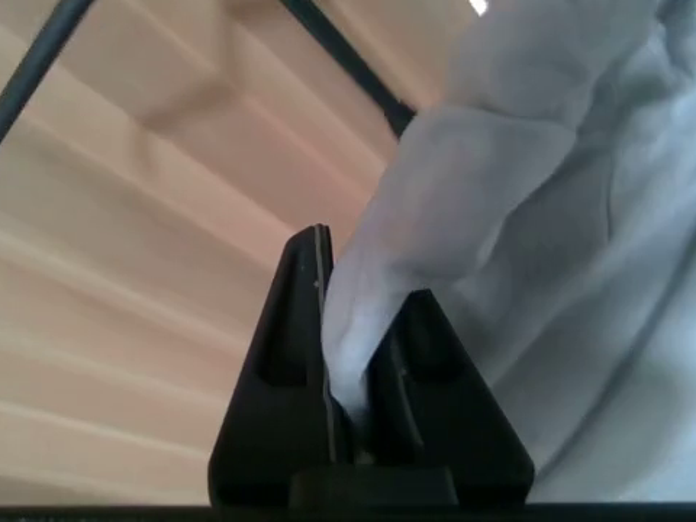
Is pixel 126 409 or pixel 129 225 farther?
pixel 126 409

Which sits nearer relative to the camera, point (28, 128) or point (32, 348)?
point (28, 128)

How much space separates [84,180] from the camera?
57.9 centimetres

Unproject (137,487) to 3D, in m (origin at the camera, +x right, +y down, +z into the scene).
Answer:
(-0.465, 0.501, 0.994)

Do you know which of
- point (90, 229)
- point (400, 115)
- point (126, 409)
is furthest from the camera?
point (126, 409)

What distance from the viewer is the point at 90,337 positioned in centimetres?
72.9

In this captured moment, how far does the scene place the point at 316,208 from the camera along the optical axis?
2.371ft

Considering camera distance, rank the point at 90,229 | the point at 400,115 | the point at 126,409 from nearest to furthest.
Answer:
the point at 400,115, the point at 90,229, the point at 126,409

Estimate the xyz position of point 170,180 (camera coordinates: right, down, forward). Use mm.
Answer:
(-232, -105, 598)

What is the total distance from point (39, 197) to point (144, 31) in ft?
0.823

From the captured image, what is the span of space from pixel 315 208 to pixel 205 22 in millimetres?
299

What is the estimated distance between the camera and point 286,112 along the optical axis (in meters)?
0.624

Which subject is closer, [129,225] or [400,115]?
[400,115]

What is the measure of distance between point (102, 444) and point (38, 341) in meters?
0.294

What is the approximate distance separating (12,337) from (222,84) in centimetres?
50.2

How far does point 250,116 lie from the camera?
1.995ft

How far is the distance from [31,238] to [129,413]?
0.426 m

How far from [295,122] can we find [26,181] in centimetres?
35.0

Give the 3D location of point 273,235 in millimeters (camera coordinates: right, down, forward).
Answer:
(-115, -38, 709)

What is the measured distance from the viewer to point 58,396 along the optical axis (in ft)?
2.536

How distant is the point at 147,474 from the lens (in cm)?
99.0

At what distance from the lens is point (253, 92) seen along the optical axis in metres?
0.592

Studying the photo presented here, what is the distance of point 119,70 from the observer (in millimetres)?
491
